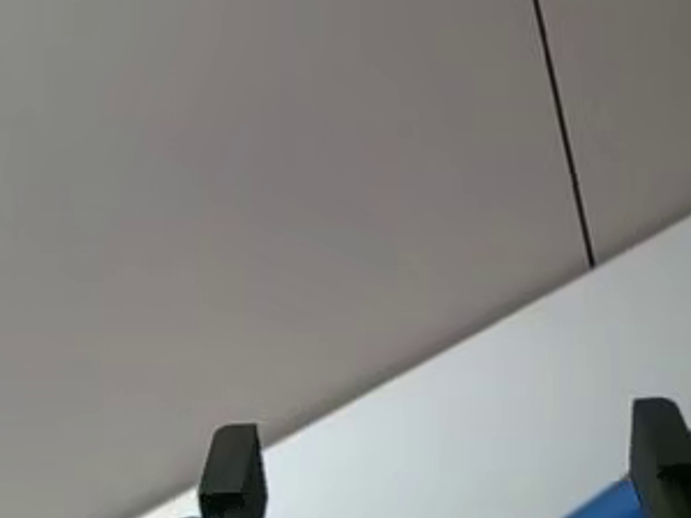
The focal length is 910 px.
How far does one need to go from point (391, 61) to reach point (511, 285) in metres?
0.180

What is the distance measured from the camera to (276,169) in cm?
51.7

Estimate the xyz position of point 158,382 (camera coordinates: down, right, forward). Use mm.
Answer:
(68, -104, 532)

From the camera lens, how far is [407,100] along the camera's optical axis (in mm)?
534

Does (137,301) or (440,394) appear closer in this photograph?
(137,301)

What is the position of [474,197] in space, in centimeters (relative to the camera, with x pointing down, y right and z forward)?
(-3.9, 8.2, 57.6)

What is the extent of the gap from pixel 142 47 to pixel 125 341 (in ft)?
0.529

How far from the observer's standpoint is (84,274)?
0.494 metres

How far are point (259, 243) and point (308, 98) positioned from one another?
88 millimetres

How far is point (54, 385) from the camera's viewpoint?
0.509 meters

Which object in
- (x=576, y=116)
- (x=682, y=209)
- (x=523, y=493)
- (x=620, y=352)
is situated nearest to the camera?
(x=523, y=493)

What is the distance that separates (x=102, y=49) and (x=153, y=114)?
0.140ft

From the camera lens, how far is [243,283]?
53.3cm

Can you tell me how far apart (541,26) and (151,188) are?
25.8 cm

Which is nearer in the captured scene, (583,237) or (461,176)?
(461,176)

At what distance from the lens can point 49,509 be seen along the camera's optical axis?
53.2 centimetres

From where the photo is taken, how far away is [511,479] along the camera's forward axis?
0.484 metres

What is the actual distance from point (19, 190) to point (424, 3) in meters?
0.243

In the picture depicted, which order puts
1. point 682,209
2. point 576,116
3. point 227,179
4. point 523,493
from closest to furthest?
point 523,493, point 227,179, point 576,116, point 682,209

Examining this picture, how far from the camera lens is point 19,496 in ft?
1.714

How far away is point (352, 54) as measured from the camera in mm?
510

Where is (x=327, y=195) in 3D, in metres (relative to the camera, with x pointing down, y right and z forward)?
(-0.038, -0.011, 0.535)

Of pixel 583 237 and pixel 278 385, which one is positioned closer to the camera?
pixel 278 385
